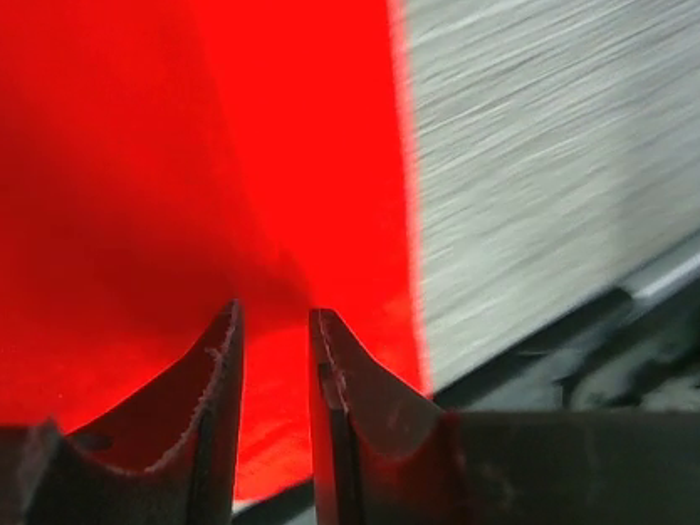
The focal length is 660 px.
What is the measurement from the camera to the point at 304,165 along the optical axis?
146 mm

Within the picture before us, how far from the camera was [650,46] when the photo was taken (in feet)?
0.625

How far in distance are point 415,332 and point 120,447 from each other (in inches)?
5.11

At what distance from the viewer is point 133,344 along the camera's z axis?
14.2 cm

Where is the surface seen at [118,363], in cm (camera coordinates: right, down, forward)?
(-5.1, 2.2, 14.2)

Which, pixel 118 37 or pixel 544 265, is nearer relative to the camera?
pixel 118 37

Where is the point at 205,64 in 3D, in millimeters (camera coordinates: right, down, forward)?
(-27, -37, 122)

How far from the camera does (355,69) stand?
140 millimetres

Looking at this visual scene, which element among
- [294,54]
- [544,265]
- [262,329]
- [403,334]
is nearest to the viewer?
[294,54]

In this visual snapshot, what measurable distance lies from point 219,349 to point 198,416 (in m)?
0.030

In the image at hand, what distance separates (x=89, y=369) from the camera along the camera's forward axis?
139 millimetres

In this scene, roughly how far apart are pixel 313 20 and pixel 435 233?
2.79 inches

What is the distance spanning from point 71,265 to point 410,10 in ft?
0.289

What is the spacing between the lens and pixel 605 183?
211 millimetres

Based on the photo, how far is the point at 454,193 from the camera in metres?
0.176

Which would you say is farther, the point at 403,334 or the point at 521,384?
the point at 521,384

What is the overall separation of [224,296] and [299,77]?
0.051 metres

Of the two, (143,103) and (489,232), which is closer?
(143,103)

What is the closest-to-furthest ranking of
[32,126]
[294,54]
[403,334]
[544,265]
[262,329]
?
[32,126] → [294,54] → [262,329] → [403,334] → [544,265]

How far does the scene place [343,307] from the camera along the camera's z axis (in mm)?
172

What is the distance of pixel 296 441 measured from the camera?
0.616ft

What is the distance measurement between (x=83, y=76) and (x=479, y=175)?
0.105 metres

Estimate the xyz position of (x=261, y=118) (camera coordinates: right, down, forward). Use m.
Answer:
(-0.018, -0.030, 0.134)
